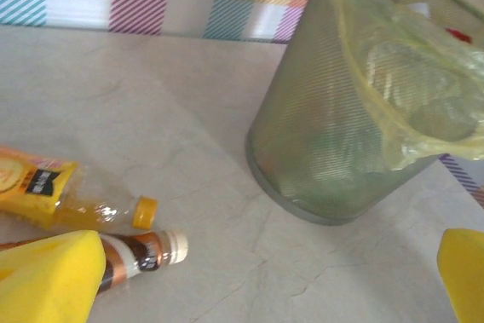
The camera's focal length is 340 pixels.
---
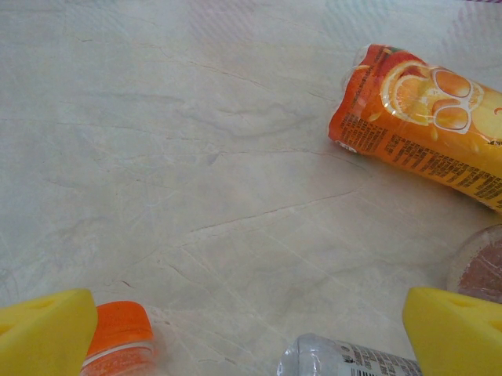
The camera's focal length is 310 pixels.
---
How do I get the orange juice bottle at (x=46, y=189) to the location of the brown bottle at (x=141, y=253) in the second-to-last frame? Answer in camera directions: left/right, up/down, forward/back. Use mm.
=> 74 right; 59 down; 15 forward
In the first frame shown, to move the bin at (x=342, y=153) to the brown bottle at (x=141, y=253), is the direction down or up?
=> down
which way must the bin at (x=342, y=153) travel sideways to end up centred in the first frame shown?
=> left
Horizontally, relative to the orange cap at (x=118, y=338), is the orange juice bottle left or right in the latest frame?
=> right
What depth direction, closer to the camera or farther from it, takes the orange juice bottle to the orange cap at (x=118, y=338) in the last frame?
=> closer
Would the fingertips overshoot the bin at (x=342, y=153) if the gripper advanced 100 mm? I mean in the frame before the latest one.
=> no
